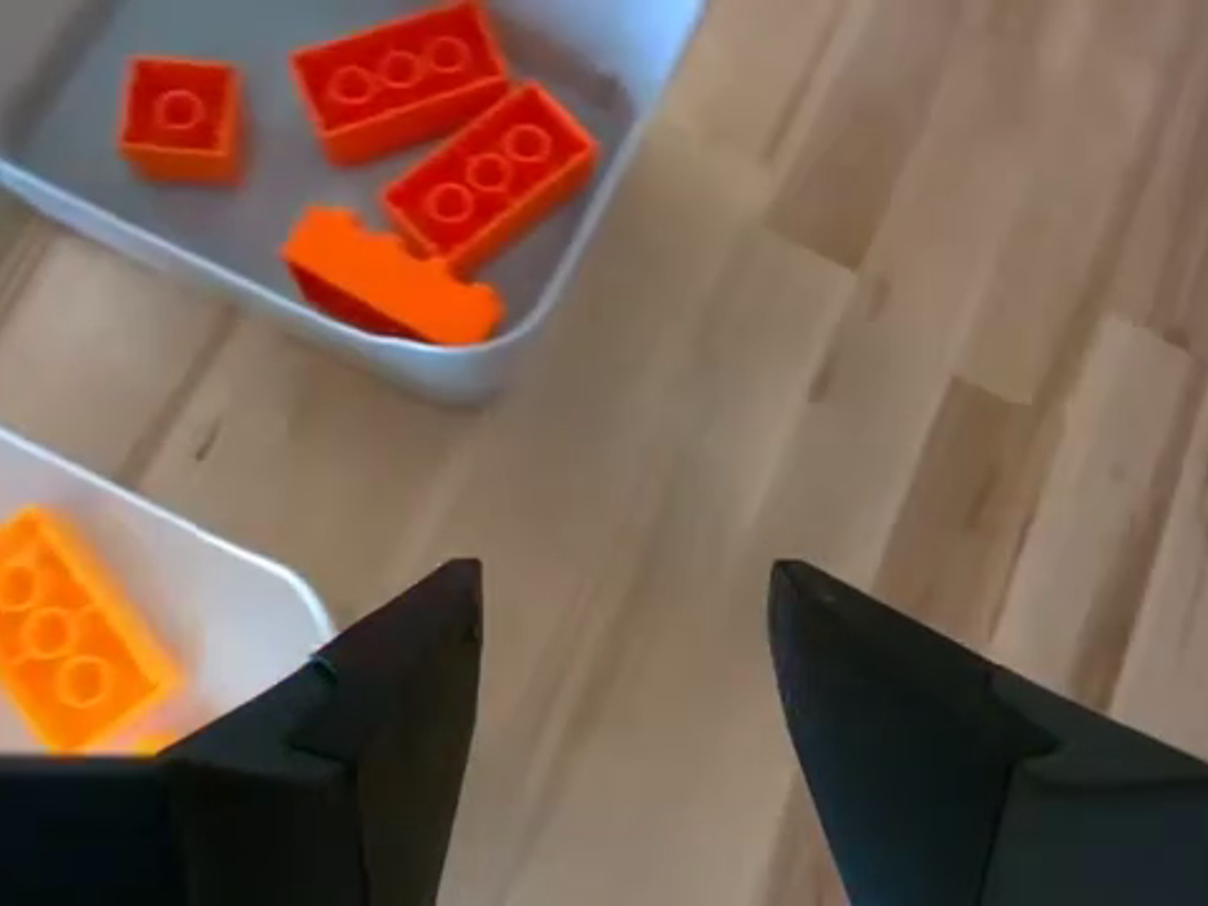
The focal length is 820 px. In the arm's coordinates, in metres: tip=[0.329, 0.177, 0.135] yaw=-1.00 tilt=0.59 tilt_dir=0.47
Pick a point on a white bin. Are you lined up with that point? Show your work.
White bin: at (202, 585)
Going straight down, the gripper lands at: (567, 634)
Error right in the image ~ -0.110 m
Error up in the image ~ 0.014 m
Image right, in the arm's axes = (cos(yaw), sin(yaw)) = (cos(-1.00), sin(-1.00)) = (0.540, -0.841)
Image up, in the arm's axes = (-sin(yaw), cos(yaw)) = (0.841, 0.540)
Move = error right * image right + error up * image up = -0.110 * (0.540, -0.841) + 0.014 * (0.841, 0.540) = (-0.048, 0.100) m
New position = tip + move = (0.329, 0.177) + (-0.048, 0.100) = (0.281, 0.277) m
Distance to move = sqrt((-0.048)**2 + 0.100**2) = 0.111 m
Lined up (within 0.02 m)? 0.111 >= 0.02, so no
